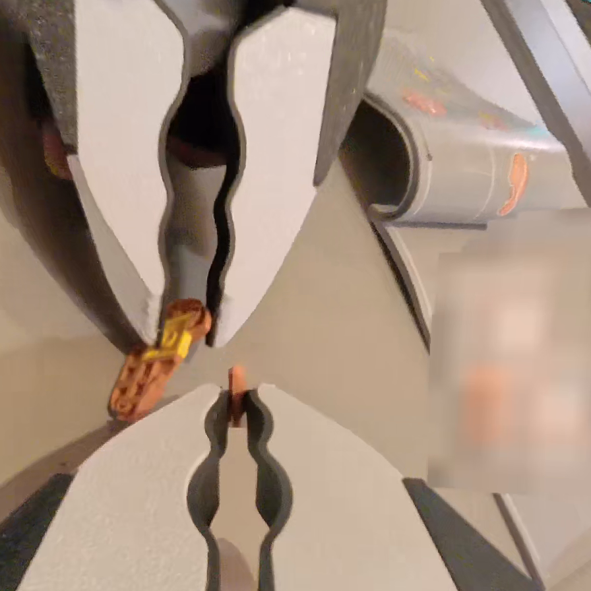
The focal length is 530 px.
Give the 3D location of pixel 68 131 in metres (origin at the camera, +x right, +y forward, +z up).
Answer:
(-0.059, 0.145, 0.038)

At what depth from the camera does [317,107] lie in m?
0.166

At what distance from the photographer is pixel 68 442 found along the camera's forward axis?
0.145 meters

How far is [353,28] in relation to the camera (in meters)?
0.167

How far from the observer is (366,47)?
0.169m

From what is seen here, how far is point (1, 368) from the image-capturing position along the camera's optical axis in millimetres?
147

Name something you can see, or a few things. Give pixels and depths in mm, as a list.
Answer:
- rolled grey sheet [464,180]: 288 mm

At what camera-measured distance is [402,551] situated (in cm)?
7.6

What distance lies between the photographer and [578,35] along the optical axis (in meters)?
0.670

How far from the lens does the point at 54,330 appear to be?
16.3cm
